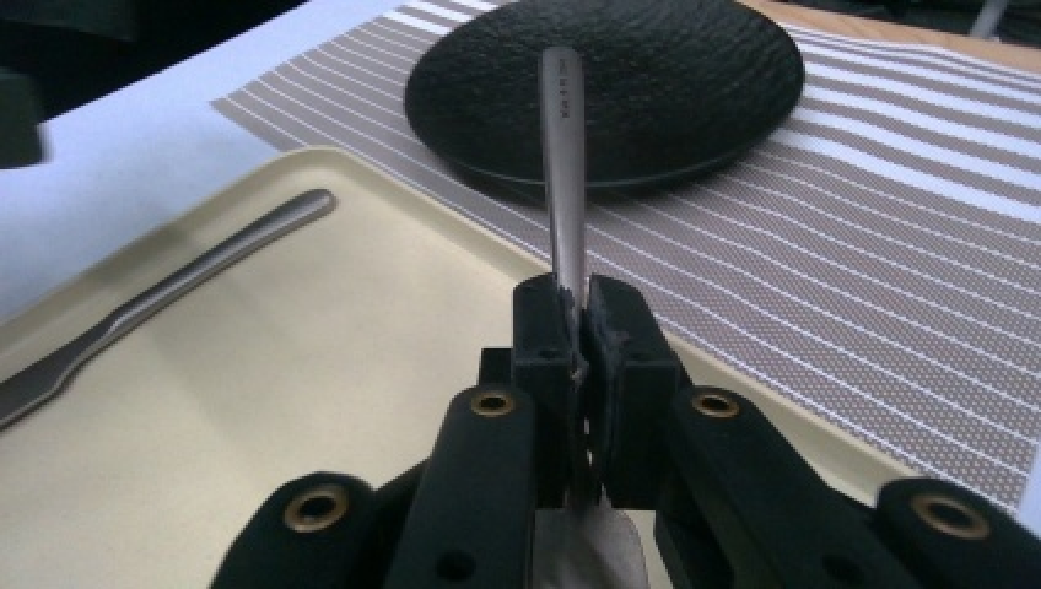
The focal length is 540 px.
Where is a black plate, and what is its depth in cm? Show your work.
Location: (615, 84)
Opposite edges: (403, 98), (796, 98)
Apparent span = 796 - 403 = 393 px
Physical span ~ 19.6 cm
Distance = focal length * physical span / apparent span = 540 * 19.6 / 393 = 26.9 cm
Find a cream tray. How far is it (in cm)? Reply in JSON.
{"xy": [305, 406], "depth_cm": 19.4}
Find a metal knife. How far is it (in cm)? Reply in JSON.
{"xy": [158, 300], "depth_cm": 23.2}
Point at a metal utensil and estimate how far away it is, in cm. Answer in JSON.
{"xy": [561, 160], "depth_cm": 11.4}
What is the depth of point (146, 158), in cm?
32.6
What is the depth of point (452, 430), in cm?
6.6
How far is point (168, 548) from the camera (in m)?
0.17
